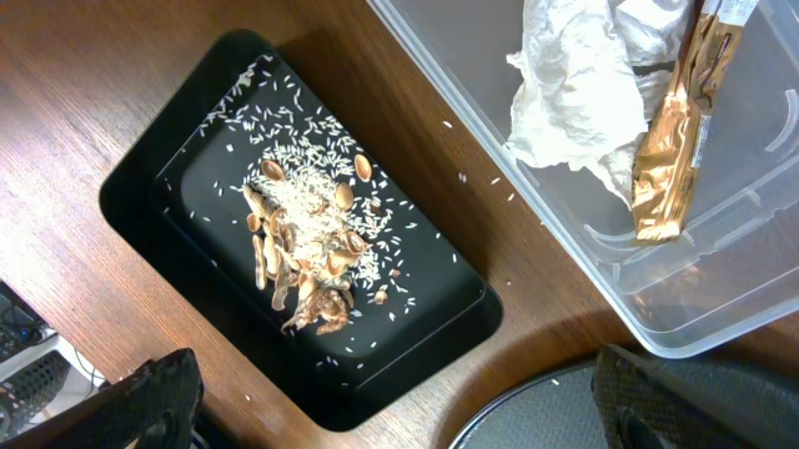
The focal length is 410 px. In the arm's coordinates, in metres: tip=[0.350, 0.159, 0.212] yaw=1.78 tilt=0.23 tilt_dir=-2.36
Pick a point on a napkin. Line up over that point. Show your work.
Napkin: pixel (574, 87)
Spot straight below the gripper: (437, 195)
Error right in the picture ≈ 0.079 m
Error up in the picture ≈ 0.074 m
Picture right, in the arm's axes = (cos(yaw), sin(yaw)) = (cos(1.78), sin(1.78)) = (-0.208, 0.978)
Picture up, in the arm's axes = (-sin(yaw), cos(yaw)) = (-0.978, -0.208)
Move = error right · picture right + error up · picture up = 0.079 · (-0.208, 0.978) + 0.074 · (-0.978, -0.208) = (-0.089, 0.062) m
Target = tip + move = (0.350, 0.159) + (-0.089, 0.062) = (0.261, 0.221) m
Distance to move = √((-0.089)² + 0.062²) = 0.108 m
Already lined up (within 0.02 m)? 0.108 ≥ 0.02, so no
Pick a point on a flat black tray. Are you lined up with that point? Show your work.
Flat black tray: pixel (151, 187)
Spot straight below the gripper: (437, 195)
Error right in the picture ≈ -0.236 m
Error up in the picture ≈ 0.000 m
Picture right, in the arm's axes = (cos(yaw), sin(yaw)) = (cos(1.78), sin(1.78)) = (-0.208, 0.978)
Picture up, in the arm's axes = (-sin(yaw), cos(yaw)) = (-0.978, -0.208)
Move = error right · picture right + error up · picture up = -0.236 · (-0.208, 0.978) + 0.000 · (-0.978, -0.208) = (0.049, -0.231) m
Target = tip + move = (0.350, 0.159) + (0.049, -0.231) = (0.399, -0.072) m
Distance to move = √(0.049² + (-0.231)²) = 0.236 m
Lined up (within 0.02 m)? 0.236 ≥ 0.02, so no
